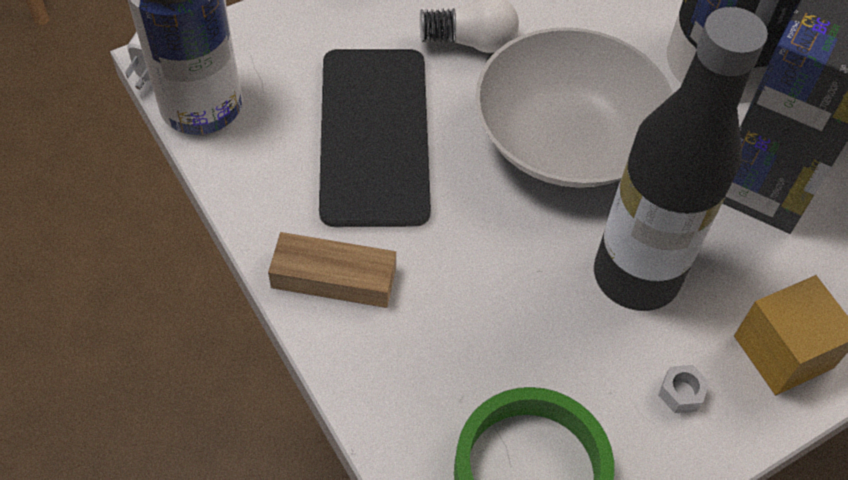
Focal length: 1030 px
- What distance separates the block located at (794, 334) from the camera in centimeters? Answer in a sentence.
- Measured from the camera, the block located at (794, 334) is 62.3cm away.
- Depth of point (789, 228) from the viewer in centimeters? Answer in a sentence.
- Looking through the camera, point (789, 228) is about 71.3cm away.
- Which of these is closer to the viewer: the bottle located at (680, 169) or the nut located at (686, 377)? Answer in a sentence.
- The nearer to the camera, of the bottle located at (680, 169) and the nut located at (686, 377), is the bottle.
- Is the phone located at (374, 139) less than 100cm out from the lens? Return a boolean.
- True
